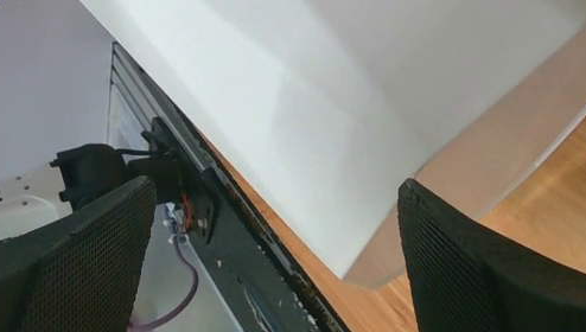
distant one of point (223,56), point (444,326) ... Point (223,56)
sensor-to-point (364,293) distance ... 41 centimetres
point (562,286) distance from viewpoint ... 7 centimetres
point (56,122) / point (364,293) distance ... 68 centimetres
